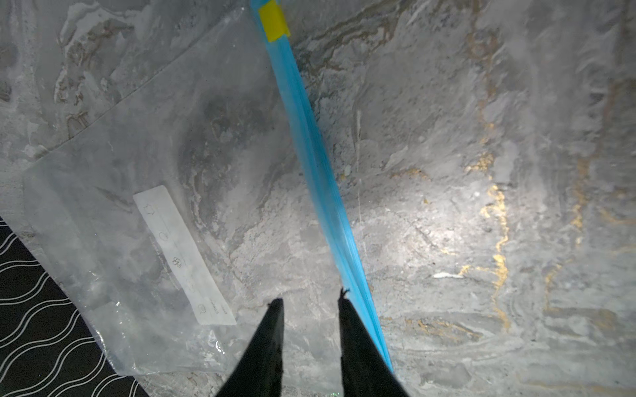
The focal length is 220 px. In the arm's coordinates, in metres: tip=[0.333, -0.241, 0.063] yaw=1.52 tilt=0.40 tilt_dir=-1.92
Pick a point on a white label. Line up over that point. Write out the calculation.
White label: pixel (155, 204)
Going straight down, the gripper lands at: (341, 245)
Error right in the picture ≈ -0.167 m
Error up in the picture ≈ -0.002 m
Picture right, in the arm's axes = (cos(yaw), sin(yaw)) = (cos(1.52), sin(1.52)) = (0.051, 0.999)
Picture up, in the arm's axes = (-sin(yaw), cos(yaw)) = (-0.999, 0.051)
Move = error right × picture right + error up × picture up = -0.167 × (0.051, 0.999) + (-0.002) × (-0.999, 0.051) = (-0.007, -0.167) m
New position = tip + move = (0.333, -0.241) + (-0.007, -0.167) = (0.326, -0.408) m
Distance to move = √((-0.007)² + (-0.167)²) = 0.167 m
Lined up before moving (within 0.02 m)? 0.167 ≥ 0.02, so no
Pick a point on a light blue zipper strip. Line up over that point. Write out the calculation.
Light blue zipper strip: pixel (305, 133)
Going straight down, the gripper lands at: (341, 245)
Error right in the picture ≈ -0.022 m
Error up in the picture ≈ 0.064 m
Picture right, in the arm's axes = (cos(yaw), sin(yaw)) = (cos(1.52), sin(1.52)) = (0.051, 0.999)
Picture up, in the arm's axes = (-sin(yaw), cos(yaw)) = (-0.999, 0.051)
Move = error right × picture right + error up × picture up = -0.022 × (0.051, 0.999) + 0.064 × (-0.999, 0.051) = (-0.065, -0.019) m
New position = tip + move = (0.333, -0.241) + (-0.065, -0.019) = (0.268, -0.260) m
Distance to move = √((-0.065)² + (-0.019)²) = 0.068 m
Lined up before moving (within 0.02 m)? 0.068 ≥ 0.02, so no
